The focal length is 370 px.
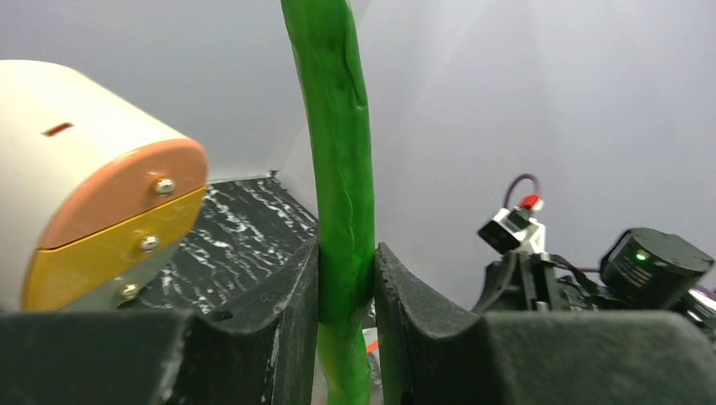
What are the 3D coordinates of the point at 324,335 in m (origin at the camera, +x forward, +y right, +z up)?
(0.133, -0.010, -0.047)

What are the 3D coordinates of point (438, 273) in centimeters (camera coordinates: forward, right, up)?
(85.8, 20.5, -15.9)

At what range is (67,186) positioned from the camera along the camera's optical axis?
0.29 meters

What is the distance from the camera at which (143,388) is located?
0.103 feet

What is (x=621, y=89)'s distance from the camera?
2.125ft

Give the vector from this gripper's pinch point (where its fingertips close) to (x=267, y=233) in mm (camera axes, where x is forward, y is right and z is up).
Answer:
(626, -177, -39)

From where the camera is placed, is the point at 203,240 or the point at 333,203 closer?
the point at 333,203

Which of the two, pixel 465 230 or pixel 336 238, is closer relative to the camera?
pixel 336 238

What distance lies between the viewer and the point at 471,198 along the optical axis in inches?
31.56

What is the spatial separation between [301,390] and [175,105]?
0.66 meters

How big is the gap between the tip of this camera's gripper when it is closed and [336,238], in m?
0.03

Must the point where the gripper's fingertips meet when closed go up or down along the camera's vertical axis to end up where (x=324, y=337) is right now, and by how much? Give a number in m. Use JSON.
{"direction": "down", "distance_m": 0.030}

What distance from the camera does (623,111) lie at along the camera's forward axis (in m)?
0.65

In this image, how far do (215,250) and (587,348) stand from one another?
674 millimetres

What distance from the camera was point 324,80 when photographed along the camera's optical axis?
0.10 m

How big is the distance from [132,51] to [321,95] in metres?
0.56

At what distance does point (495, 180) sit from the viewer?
0.77 m

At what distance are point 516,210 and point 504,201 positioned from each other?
42.5 cm

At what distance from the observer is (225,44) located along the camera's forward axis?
63.9cm

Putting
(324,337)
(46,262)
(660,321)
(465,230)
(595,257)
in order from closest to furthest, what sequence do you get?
(660,321)
(324,337)
(46,262)
(595,257)
(465,230)

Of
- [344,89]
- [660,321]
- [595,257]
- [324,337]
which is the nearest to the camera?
[660,321]

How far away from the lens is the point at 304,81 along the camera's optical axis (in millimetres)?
106

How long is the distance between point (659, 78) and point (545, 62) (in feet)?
0.60

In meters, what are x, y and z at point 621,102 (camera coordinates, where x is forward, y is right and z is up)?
(0.650, 0.487, 0.187)

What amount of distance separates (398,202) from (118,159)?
2.148 ft

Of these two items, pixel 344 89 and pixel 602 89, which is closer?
pixel 344 89

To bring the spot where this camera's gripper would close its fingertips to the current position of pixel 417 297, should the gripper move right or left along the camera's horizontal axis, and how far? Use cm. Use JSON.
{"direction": "right", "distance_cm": 1.8}
